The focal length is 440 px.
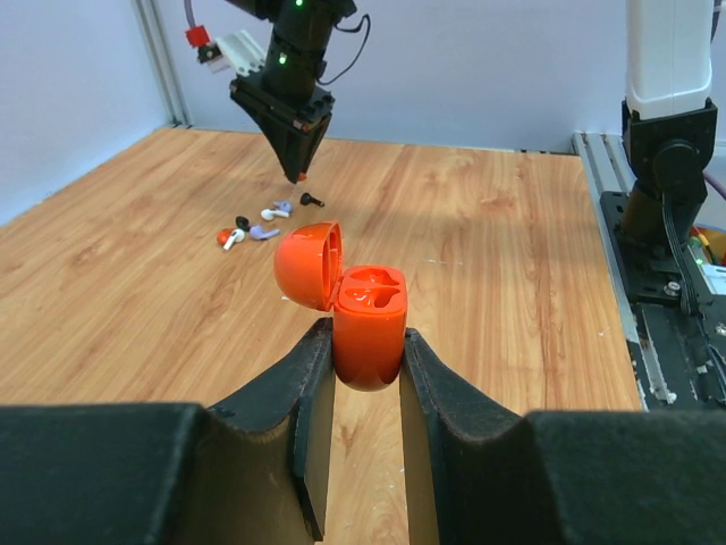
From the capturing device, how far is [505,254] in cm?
46.8

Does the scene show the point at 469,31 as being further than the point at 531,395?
Yes

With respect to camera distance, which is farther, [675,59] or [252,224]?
[252,224]

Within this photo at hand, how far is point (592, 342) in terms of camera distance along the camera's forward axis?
369mm

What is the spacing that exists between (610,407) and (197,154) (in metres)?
0.649

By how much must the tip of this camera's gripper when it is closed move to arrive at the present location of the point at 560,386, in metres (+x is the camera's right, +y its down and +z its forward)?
(0.146, 0.065, 0.187)

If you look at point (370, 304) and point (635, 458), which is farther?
point (370, 304)

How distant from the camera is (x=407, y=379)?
0.107m

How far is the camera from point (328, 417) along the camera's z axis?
11.8 cm

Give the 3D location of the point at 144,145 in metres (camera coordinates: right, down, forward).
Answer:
(-0.375, -0.217, 0.730)

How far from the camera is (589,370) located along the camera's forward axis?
0.347 meters

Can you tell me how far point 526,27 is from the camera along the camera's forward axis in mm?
642

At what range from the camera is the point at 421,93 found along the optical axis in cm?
73.7

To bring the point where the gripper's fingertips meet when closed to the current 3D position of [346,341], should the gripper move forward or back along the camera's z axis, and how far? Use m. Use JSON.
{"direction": "back", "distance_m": 0.033}

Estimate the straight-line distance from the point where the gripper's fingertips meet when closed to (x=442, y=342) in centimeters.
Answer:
23.7

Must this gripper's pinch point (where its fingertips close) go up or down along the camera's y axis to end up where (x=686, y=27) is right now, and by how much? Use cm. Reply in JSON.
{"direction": "up", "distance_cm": 21.1}

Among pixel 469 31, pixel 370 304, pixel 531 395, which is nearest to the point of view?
pixel 370 304

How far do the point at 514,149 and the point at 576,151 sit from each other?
0.107 metres

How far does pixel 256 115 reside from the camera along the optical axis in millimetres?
489

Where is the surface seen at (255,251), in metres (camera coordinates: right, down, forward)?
(-0.125, -0.027, 0.486)

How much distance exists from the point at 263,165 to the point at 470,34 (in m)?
0.369

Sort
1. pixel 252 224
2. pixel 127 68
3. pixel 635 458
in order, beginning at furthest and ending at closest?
pixel 127 68
pixel 252 224
pixel 635 458

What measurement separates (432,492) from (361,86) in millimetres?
777

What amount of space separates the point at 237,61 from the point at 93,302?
0.290 meters

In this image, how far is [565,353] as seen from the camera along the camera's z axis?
0.361 m

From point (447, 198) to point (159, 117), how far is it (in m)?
0.603

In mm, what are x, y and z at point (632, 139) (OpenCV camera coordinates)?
(234, -122, 390)
